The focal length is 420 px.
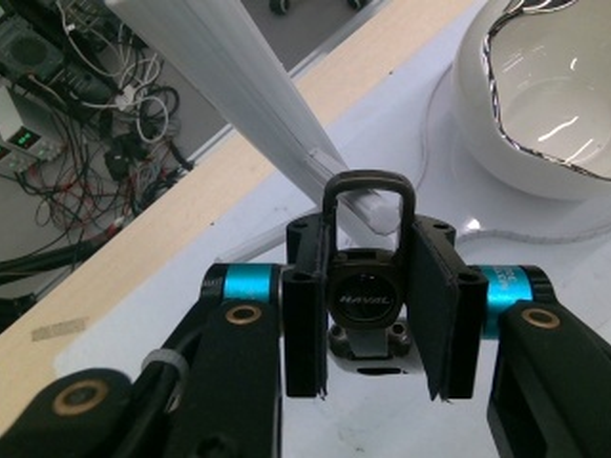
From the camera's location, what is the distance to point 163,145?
1.28 meters

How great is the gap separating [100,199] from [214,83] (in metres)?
1.36

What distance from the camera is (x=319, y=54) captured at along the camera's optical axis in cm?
117.8

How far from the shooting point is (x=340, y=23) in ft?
3.90

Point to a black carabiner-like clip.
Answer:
(367,287)

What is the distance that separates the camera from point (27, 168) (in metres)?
1.43

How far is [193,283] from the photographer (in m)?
0.35

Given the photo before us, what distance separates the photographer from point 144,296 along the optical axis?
1.206ft

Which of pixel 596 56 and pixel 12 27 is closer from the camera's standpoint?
pixel 596 56

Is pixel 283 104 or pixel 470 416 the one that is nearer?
pixel 283 104

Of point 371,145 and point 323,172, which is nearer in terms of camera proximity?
point 323,172

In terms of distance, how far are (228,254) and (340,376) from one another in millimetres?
133

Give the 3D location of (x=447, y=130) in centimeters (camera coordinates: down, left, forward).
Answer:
(-7.3, -10.6, 30.2)

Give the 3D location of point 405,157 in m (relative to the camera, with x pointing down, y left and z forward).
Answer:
(-0.054, -0.076, 0.311)

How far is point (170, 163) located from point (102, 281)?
904 mm

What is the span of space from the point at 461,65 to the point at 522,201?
10.5cm

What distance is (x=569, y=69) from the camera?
262mm

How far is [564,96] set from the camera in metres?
0.27
